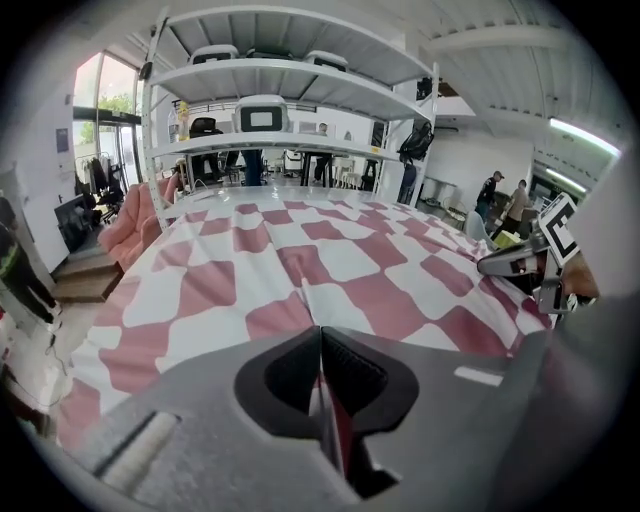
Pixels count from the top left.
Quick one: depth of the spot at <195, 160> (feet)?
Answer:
~4.4 feet
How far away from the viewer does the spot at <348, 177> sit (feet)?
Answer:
~12.2 feet
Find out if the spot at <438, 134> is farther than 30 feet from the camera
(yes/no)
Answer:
No
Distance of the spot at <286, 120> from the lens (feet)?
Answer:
~2.3 feet
